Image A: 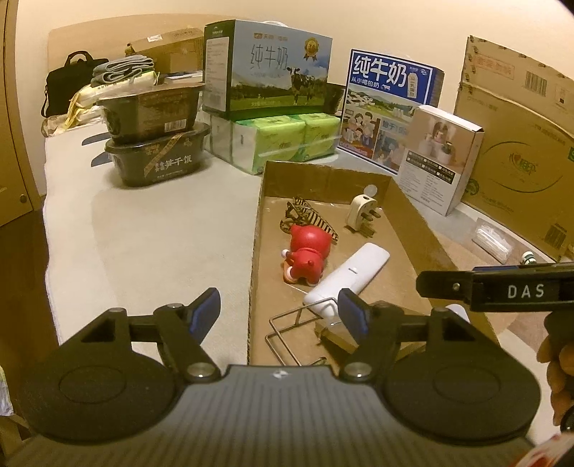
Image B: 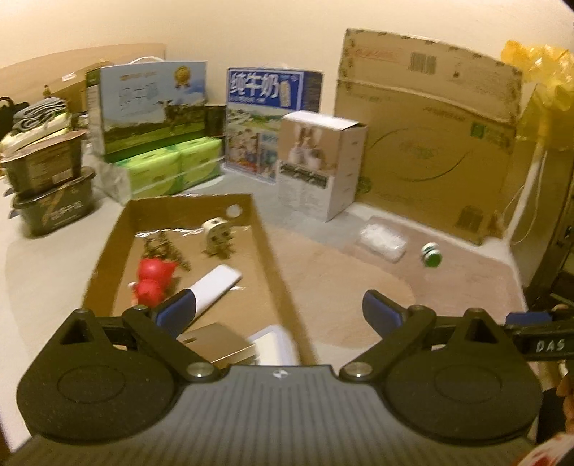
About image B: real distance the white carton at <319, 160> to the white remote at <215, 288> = 28.8 centimeters
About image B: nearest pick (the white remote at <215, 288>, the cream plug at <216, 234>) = the white remote
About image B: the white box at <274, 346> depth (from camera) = 21.9 centimeters
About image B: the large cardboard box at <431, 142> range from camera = 46.1 centimeters
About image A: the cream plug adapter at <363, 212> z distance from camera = 36.2 centimeters
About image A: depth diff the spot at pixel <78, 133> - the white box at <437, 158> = 26.0 centimeters
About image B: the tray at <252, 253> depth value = 40.6 centimeters
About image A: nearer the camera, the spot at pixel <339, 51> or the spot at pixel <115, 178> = the spot at pixel <115, 178>
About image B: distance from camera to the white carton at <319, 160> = 47.0 centimeters
